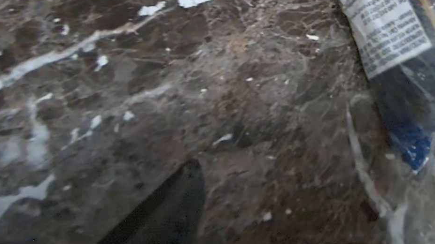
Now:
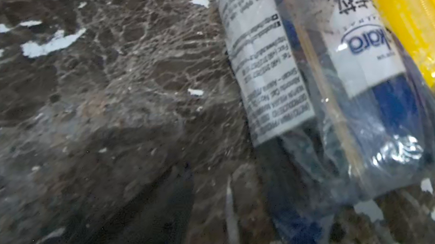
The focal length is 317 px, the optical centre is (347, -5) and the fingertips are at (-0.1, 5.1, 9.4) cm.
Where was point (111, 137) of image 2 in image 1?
[254, 69]
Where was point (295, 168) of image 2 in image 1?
[415, 89]
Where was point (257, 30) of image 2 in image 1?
out of view
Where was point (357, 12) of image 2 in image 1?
out of view
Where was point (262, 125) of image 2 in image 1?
[383, 57]
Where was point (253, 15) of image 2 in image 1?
out of view
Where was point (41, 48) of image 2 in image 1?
[191, 0]
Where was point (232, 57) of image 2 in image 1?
[346, 6]
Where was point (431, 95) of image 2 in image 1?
out of view
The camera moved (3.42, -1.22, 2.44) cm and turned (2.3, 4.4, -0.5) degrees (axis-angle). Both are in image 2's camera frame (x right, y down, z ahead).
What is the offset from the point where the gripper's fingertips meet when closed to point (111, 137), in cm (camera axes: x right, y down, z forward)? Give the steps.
In image 1: (254, 69)
Lens distortion: small
With the camera's turn undone = (254, 69) rotated by (-2.3, -4.4, 0.5) degrees = (225, 84)
Disparity in x = 225 - 111 = 114 px
Pixels from centre = 225 - 347 = -122 px
Depth = (focal length * move right - pixels from centre * move ahead) / disparity = (317 * 3.42 - (-122) * 2.44) / 114 = (1084.14 - (-297.68)) / 114 = 1381.82 / 114 = 12.1 cm
Right of the camera: about -9.0 cm
Down from the camera: about 5.1 cm
From the fingertips = (right, down, depth) - fingertips = (-9.0, 5.1, 12.1) - (-0.1, 5.1, 9.4) = (-8.9, 0.0, 2.7) cm
If I closed now, would that point be between the fingertips? no
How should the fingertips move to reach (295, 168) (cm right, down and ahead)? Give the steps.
In image 1: (415, 89)
Lens distortion: small
With the camera's turn undone = (415, 89) rotated by (-2.3, -4.4, 0.5) degrees = (390, 102)
Disparity in x = 390 - 295 = 95 px
Pixels from centre = 390 - 347 = 43 px
Depth = (focal length * move right - pixels from centre * move ahead) / disparity = (317 * 3.42 - 43 * 2.44) / 95 = (1084.14 - 104.92) / 95 = 979.22 / 95 = 10.3 cm
Right of the camera: about -1.7 cm
Down from the camera: about 5.3 cm
From the fingertips = (right, down, depth) - fingertips = (-1.7, 5.3, 10.3) - (-0.1, 5.1, 9.4) = (-1.6, 0.2, 0.9) cm
If I closed now, would that point be between the fingertips? maybe
